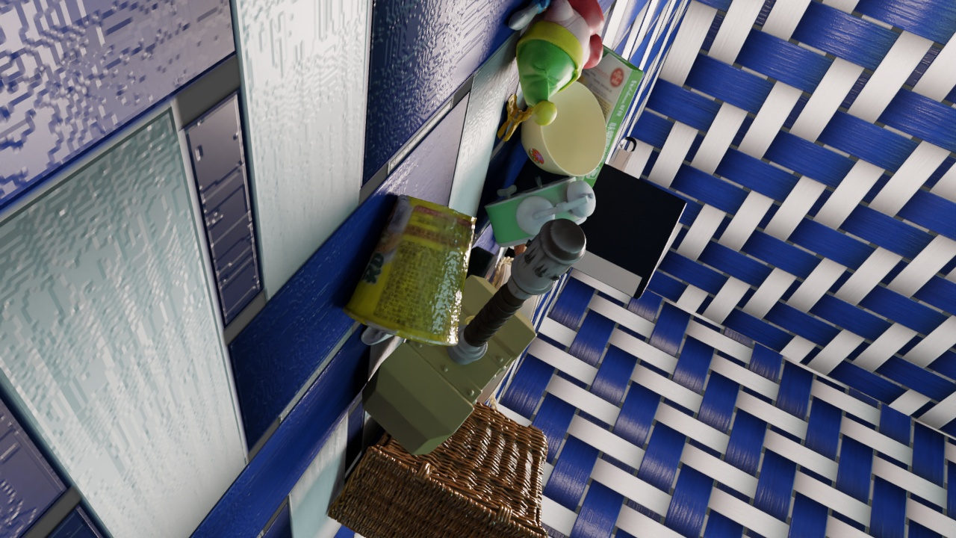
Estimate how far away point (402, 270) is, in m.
0.516
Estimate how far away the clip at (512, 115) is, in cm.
77.5
